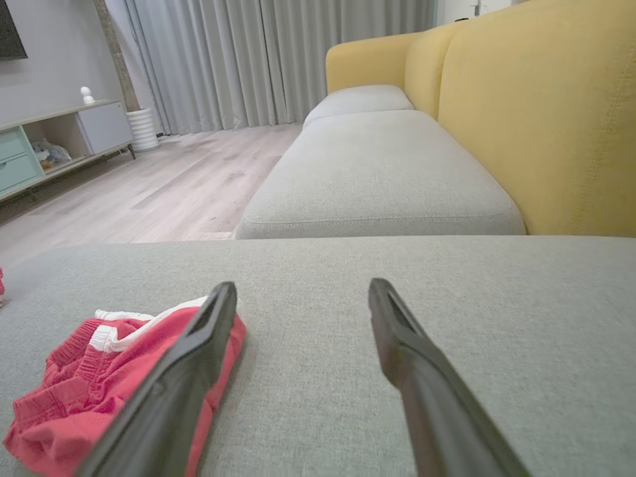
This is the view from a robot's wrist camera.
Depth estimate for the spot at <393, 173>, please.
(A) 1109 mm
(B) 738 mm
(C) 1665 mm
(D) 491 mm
(B) 738 mm
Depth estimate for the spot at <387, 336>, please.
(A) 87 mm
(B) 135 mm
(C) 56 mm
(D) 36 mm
(A) 87 mm
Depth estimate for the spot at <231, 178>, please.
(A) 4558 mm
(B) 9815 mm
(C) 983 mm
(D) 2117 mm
(D) 2117 mm
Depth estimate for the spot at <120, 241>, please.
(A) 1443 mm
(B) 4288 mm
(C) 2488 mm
(A) 1443 mm
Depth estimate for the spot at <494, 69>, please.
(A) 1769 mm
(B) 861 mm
(B) 861 mm
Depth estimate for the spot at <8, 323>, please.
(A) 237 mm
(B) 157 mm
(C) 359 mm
(C) 359 mm
